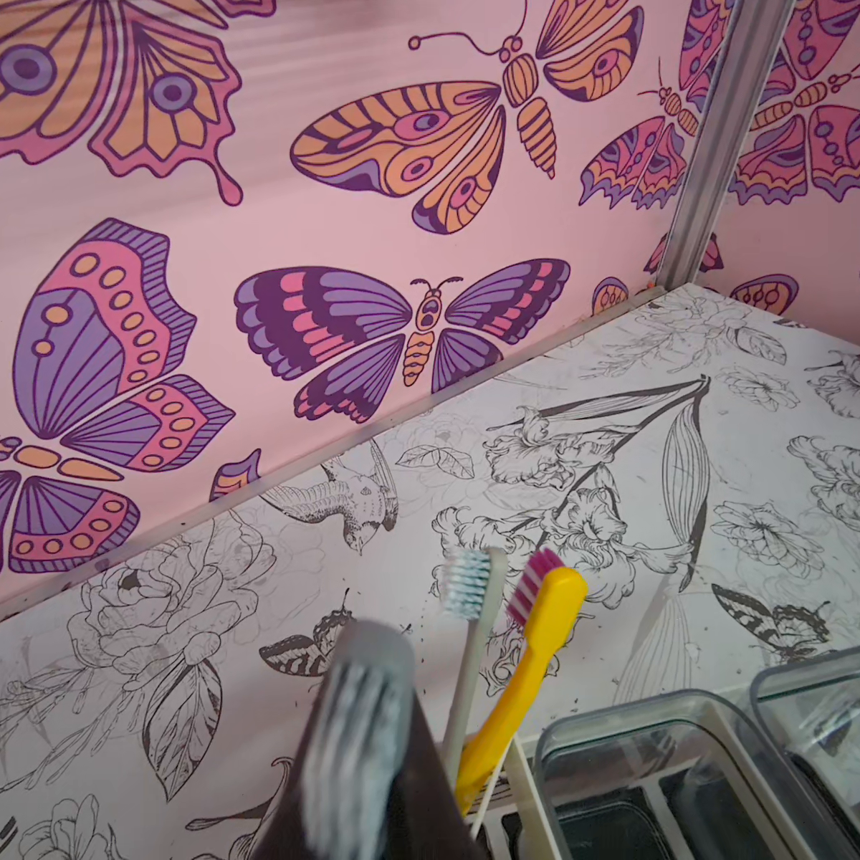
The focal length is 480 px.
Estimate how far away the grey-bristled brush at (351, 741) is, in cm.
7.1
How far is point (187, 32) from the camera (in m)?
0.27
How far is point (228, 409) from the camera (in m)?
0.39
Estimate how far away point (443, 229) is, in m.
0.42
